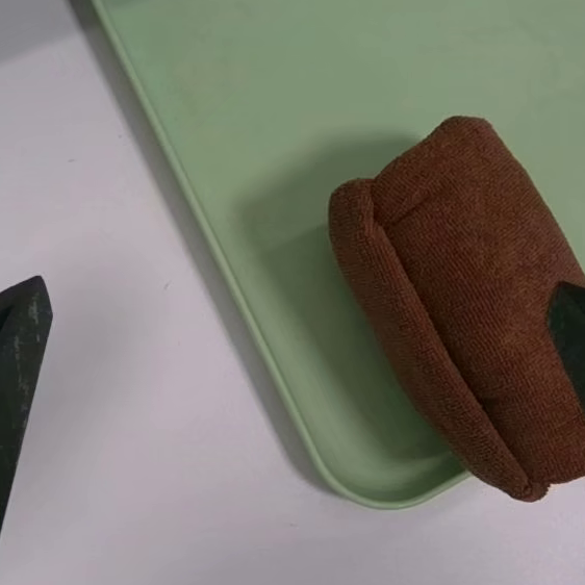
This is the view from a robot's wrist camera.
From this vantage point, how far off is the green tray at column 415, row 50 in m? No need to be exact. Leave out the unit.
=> 0.29
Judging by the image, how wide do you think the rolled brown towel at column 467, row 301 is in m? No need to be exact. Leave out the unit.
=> 0.07
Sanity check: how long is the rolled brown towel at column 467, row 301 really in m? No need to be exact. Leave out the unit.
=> 0.12
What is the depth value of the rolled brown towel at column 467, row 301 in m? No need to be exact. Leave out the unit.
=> 0.22
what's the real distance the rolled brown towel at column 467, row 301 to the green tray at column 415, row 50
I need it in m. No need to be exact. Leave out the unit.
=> 0.13
